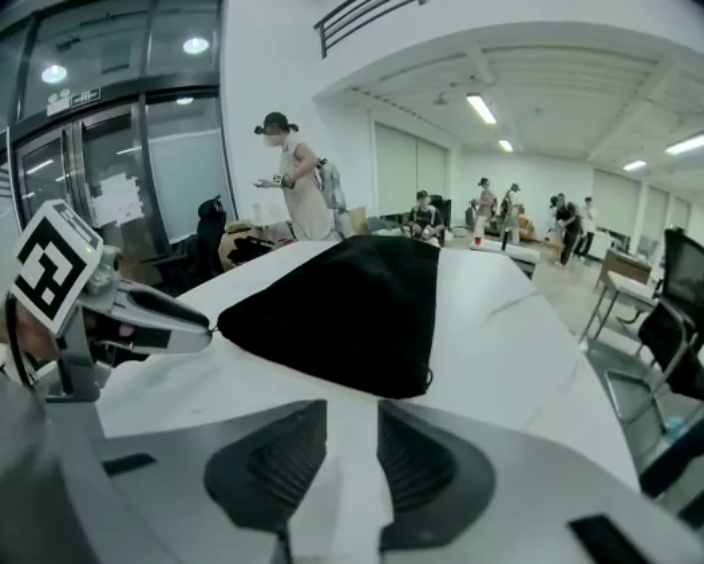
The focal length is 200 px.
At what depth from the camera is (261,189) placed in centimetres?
225.2

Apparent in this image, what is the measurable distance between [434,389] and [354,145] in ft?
11.818

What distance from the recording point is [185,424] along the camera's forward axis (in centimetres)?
12.6

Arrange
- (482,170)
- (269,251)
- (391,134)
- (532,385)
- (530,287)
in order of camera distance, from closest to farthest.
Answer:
(532,385) → (530,287) → (269,251) → (391,134) → (482,170)

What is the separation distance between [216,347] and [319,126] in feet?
10.447

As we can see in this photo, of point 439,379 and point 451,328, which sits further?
point 451,328

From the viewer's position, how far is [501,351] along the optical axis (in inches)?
7.34

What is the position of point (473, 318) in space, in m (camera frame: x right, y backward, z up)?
(0.167, -0.250, -0.048)

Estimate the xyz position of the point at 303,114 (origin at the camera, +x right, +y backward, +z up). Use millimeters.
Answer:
(-640, -2251, 2228)

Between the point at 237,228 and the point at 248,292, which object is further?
the point at 237,228

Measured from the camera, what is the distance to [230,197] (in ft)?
7.394

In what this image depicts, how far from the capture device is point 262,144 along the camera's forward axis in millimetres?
2088

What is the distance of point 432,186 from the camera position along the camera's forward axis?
511.3 cm

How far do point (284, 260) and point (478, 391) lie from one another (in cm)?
52.8

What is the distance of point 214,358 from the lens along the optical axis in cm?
20.7

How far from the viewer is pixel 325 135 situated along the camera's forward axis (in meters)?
2.572

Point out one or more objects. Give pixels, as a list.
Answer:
- bag [352,308]

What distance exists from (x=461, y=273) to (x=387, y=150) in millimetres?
4148
